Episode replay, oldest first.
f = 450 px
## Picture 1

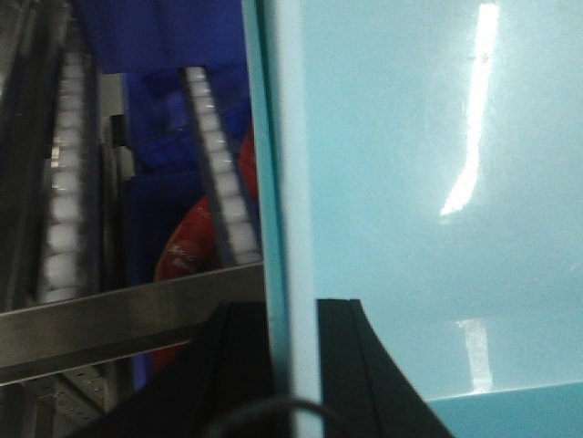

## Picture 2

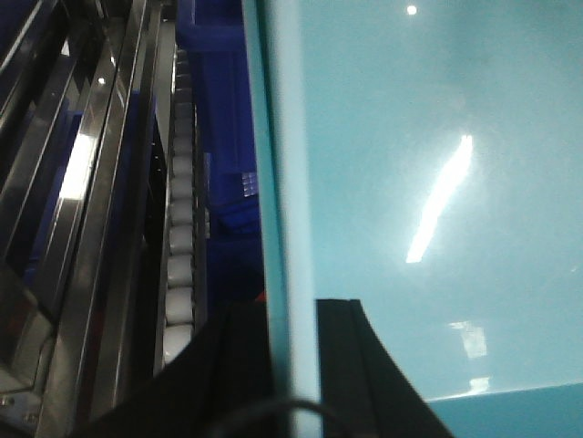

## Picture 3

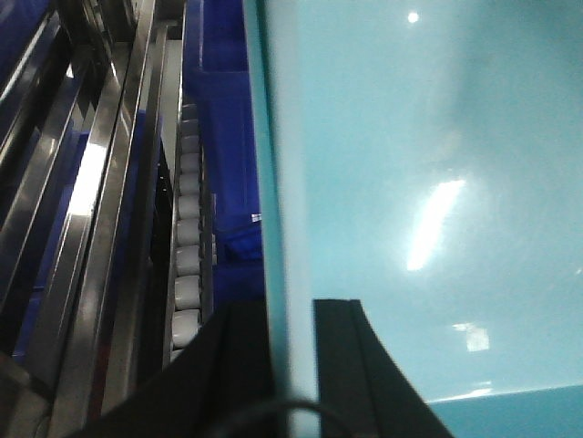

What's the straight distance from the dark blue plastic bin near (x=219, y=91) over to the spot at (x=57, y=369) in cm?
28.3 cm
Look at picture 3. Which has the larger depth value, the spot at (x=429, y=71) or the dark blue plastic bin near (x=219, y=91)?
The dark blue plastic bin near (x=219, y=91)
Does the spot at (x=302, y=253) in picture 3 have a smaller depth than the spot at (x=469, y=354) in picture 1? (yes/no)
Yes
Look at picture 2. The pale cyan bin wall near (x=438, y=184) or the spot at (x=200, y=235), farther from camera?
The spot at (x=200, y=235)
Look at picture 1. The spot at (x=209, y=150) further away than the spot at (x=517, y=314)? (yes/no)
Yes
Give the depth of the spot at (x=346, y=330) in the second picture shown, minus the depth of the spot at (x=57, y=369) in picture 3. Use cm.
-28.7 cm
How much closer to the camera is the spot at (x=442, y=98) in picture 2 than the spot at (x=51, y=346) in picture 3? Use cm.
19.0 cm
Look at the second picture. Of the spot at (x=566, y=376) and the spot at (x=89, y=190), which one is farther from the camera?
The spot at (x=89, y=190)
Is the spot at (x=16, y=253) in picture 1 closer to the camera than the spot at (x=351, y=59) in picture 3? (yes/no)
No
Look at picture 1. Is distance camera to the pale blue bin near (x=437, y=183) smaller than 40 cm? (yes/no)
Yes
